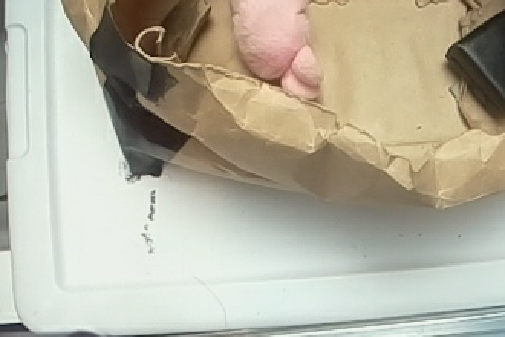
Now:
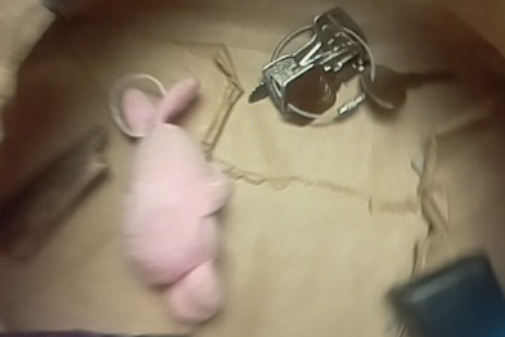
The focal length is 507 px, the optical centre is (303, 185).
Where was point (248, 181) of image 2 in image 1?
[318, 3]
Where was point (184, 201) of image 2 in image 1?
[280, 2]
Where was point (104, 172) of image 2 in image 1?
[208, 16]
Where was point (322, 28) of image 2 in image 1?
out of view
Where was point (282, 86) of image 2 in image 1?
out of view
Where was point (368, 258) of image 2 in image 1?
[424, 41]
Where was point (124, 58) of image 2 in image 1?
out of view
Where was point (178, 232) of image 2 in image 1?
[281, 23]
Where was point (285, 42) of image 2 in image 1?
out of view
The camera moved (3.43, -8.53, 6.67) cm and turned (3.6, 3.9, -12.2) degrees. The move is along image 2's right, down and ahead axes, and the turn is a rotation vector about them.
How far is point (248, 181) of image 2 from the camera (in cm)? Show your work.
Same point in image 1: (318, 3)
Lens distortion: small
With the camera's turn undone = (318, 3) rotated by (-3.6, -3.9, 12.2) degrees = (318, 42)
Shift in y = 42 - 181 = -139 px
Pixels from centre = 42 - 185 = -143 px
Depth = (focal length * move down - pixels from centre * move ahead) / shift = (507 * (-8.53) - (-143) * 6.67) / (-139) = (-4324.71 - (-953.81)) / (-139) = -3370.9 / (-139) = 24.3 cm
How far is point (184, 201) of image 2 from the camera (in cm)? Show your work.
Same point in image 1: (280, 2)
Lens distortion: small
With the camera's turn undone = (280, 2) rotated by (-3.6, -3.9, 12.2) degrees = (282, 32)
Shift in y = 32 - 201 = -169 px
Pixels from centre = 32 - 185 = -153 px
Depth = (focal length * move down - pixels from centre * move ahead) / shift = (507 * (-8.53) - (-153) * 6.67) / (-169) = (-4324.71 - (-1020.51)) / (-169) = -3304.2 / (-169) = 19.6 cm
